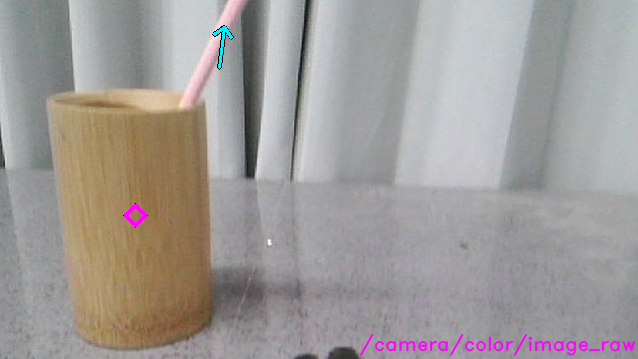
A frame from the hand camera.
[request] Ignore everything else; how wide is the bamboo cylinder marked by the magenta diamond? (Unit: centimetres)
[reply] 7.5
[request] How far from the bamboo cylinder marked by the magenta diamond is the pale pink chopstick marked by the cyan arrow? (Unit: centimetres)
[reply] 10.4
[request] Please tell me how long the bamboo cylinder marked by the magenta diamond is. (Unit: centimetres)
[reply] 15.0
